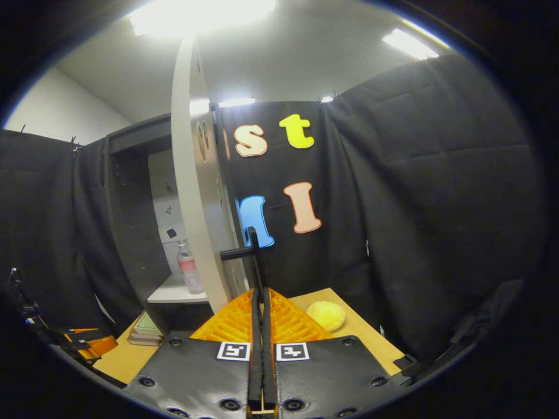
dist the point at column 399, row 167 to the point at column 251, row 221 in mm? Digits only.
=> 815
What depth does the camera see the point at column 323, row 152 at in mm? Digits only.
=> 1143
distance camera the point at column 251, row 221
Report lengths in mm. Digits only.
=> 938
How far off is the point at column 303, row 215 from whoever took this picture in mm? Digits only.
=> 1055
Depth reading at the point at column 290, row 205 in mm? Digits only.
=> 1039
Taking depth into account, what's the distance between the point at column 323, row 152 and the point at column 398, row 244 in mm? Digits only.
=> 777
From the camera's point of view, which is nearer: the point at column 399, row 167 or the point at column 317, row 172?
=> point at column 399, row 167
